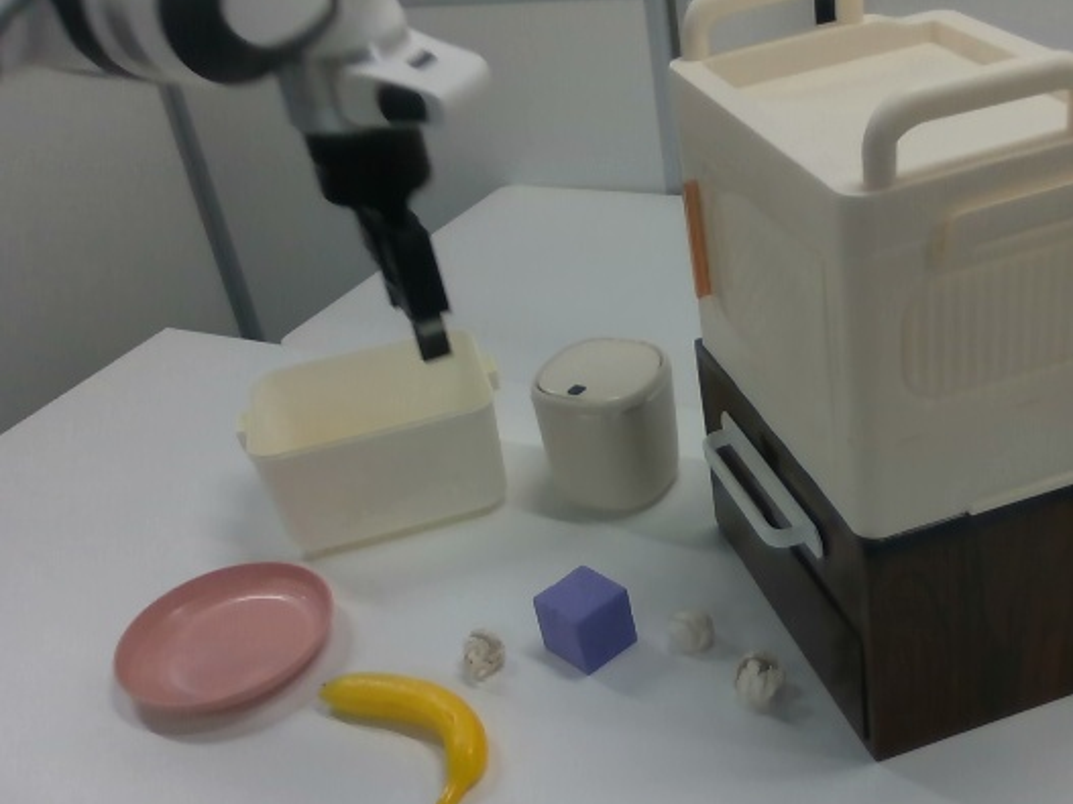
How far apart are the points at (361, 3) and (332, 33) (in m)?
0.025
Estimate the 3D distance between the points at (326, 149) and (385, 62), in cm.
7.2
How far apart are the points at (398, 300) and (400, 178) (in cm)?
14.7
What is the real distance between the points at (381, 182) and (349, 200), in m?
0.026
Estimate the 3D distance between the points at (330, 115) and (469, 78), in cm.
8.7
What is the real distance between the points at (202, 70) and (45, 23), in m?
0.106
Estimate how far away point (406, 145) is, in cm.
79.1
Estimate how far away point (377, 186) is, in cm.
79.1
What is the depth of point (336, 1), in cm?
71.6
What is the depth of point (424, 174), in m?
0.813
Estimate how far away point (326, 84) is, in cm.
74.2
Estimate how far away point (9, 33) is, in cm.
67.6
